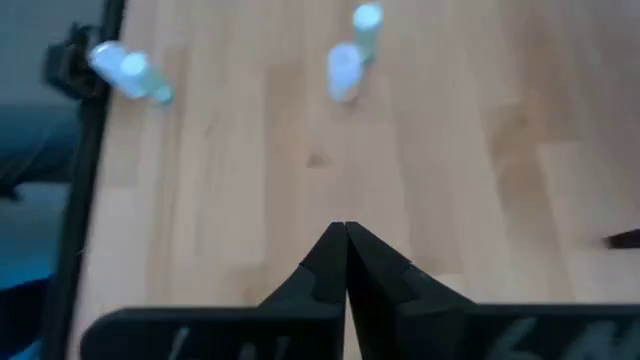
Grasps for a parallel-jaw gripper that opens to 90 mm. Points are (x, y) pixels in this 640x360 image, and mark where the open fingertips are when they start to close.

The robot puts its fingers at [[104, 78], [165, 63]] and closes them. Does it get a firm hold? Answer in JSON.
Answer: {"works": true}

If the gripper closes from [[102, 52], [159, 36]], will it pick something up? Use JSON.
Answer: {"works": false, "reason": "misses"}

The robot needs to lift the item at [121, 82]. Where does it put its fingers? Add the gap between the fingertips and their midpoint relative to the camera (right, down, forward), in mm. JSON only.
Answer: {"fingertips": [[106, 85], [165, 66]], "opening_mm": 68, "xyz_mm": [-204, -113, 353]}

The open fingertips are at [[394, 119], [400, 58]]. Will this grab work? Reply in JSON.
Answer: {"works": false, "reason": "misses"}

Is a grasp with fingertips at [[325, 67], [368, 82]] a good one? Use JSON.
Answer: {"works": true}

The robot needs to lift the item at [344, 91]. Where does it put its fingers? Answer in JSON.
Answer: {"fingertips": [[319, 77], [371, 75]]}

